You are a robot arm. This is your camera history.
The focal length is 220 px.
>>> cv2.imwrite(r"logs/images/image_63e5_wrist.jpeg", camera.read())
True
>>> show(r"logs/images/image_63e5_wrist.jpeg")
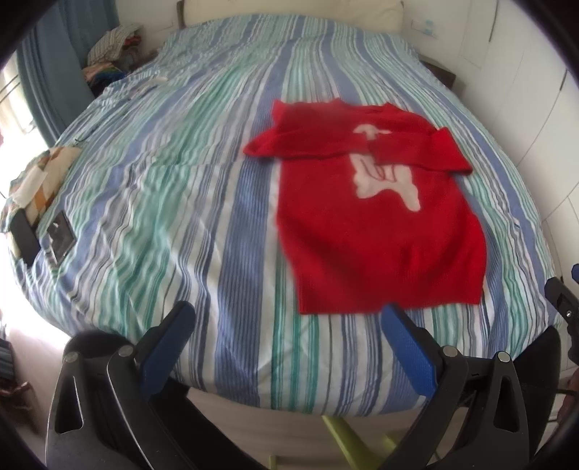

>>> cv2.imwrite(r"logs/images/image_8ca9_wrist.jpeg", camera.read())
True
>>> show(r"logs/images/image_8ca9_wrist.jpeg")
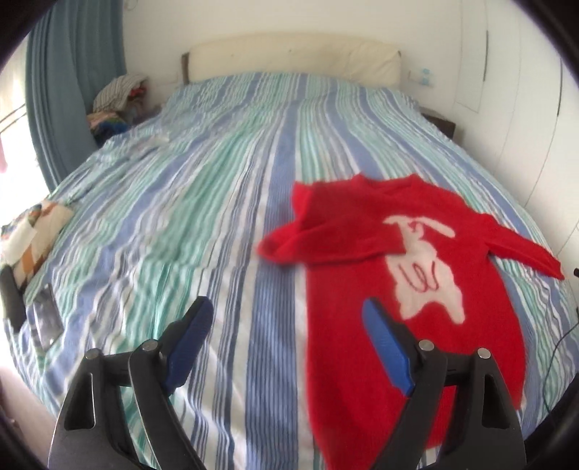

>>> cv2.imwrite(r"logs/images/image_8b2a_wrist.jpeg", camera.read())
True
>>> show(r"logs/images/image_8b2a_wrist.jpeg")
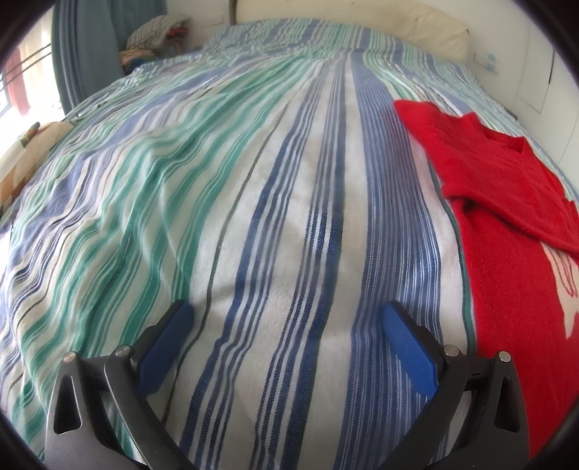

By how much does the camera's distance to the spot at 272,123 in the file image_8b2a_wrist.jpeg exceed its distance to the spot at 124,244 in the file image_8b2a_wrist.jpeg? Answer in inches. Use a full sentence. Along the optical axis, the spot at 272,123 in the file image_8b2a_wrist.jpeg lies beyond the spot at 124,244 in the file image_8b2a_wrist.jpeg by 3.1 inches.
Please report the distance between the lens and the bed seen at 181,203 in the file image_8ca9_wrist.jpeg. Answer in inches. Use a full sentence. The estimated depth of the bed seen at 181,203 in the file image_8ca9_wrist.jpeg from the camera is 16.4 inches.
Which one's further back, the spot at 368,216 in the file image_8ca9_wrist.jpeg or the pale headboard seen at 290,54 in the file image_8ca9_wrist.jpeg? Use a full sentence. Seen from the camera, of the spot at 368,216 in the file image_8ca9_wrist.jpeg and the pale headboard seen at 290,54 in the file image_8ca9_wrist.jpeg the further one is the pale headboard seen at 290,54 in the file image_8ca9_wrist.jpeg.
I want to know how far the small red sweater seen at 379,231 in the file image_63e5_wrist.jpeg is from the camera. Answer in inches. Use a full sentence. From where the picture was taken, the small red sweater seen at 379,231 in the file image_63e5_wrist.jpeg is about 11.1 inches away.
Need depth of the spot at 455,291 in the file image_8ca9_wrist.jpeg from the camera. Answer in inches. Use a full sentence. The z-distance from the camera to the spot at 455,291 in the file image_8ca9_wrist.jpeg is 9.9 inches.
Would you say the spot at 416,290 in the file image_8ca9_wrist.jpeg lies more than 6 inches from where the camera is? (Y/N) Y
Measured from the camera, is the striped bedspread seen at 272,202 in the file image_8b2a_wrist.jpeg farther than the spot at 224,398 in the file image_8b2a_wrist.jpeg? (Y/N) Y
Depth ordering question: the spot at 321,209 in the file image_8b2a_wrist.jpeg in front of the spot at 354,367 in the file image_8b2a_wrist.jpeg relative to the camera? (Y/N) N
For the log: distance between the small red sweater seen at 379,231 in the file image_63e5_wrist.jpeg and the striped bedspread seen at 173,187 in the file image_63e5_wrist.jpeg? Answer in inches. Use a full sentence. The distance from the small red sweater seen at 379,231 in the file image_63e5_wrist.jpeg to the striped bedspread seen at 173,187 in the file image_63e5_wrist.jpeg is 12.8 inches.
